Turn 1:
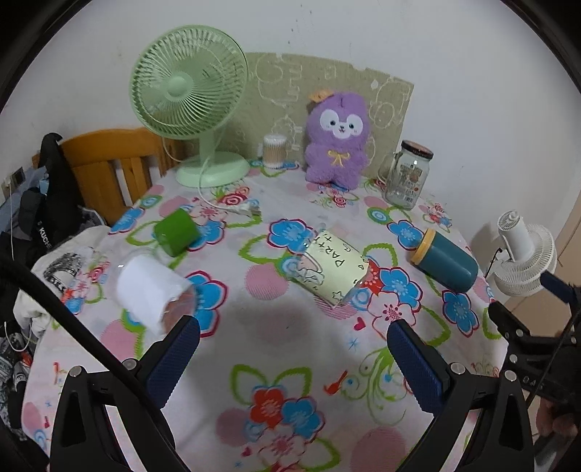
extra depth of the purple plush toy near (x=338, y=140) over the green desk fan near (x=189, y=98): 146 millimetres
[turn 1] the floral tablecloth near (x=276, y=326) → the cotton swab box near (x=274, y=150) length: 403 millimetres
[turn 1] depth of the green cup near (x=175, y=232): 259 millimetres
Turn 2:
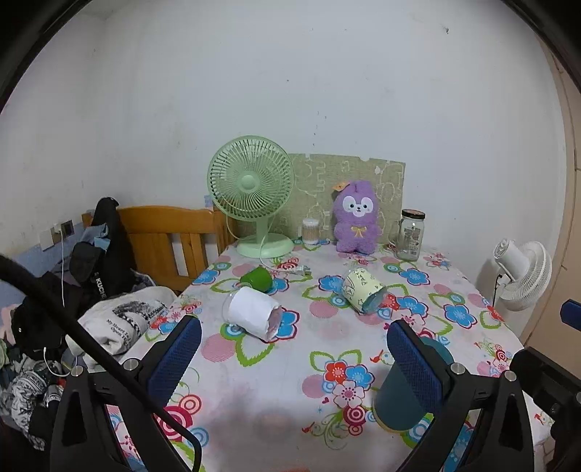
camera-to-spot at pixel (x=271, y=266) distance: 571 millimetres
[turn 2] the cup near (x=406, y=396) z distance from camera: 154 millimetres
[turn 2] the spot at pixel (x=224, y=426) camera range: 186 millimetres
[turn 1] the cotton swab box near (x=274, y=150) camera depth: 478 millimetres
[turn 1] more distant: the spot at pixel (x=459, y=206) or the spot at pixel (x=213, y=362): the spot at pixel (x=459, y=206)
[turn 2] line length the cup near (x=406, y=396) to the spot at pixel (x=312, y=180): 647 millimetres
